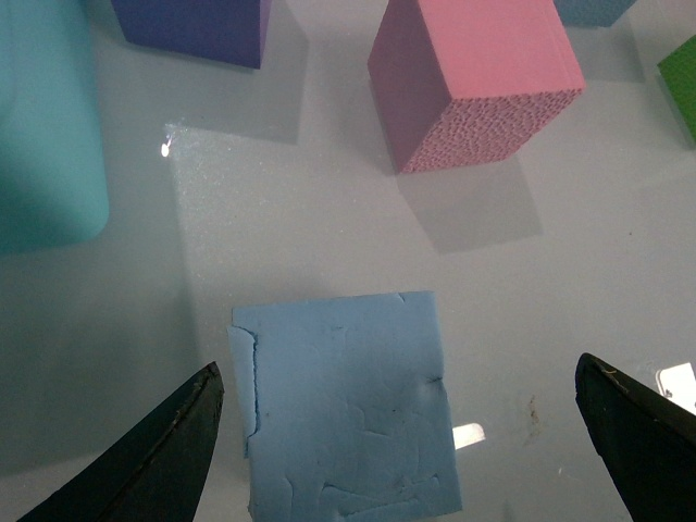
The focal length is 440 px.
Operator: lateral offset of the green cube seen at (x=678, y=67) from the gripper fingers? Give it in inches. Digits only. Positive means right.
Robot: +7.3
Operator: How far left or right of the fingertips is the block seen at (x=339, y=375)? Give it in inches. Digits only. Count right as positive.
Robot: -0.4
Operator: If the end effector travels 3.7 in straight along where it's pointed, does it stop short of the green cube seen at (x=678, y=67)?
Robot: yep
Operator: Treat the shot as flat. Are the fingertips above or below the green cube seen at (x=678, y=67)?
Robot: below
